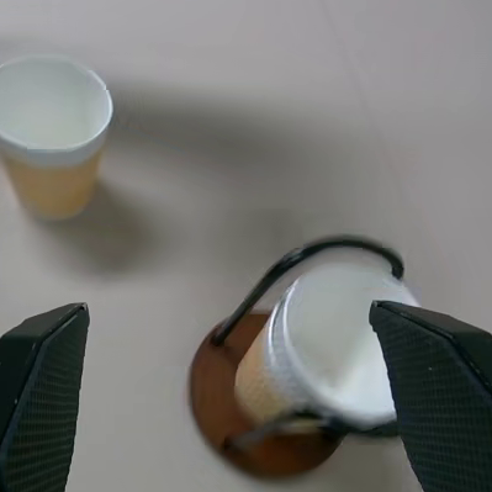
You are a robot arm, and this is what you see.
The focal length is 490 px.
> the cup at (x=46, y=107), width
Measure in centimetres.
7.1 centimetres wide.
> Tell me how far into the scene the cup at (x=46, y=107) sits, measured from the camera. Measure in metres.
Approximately 0.303 metres.
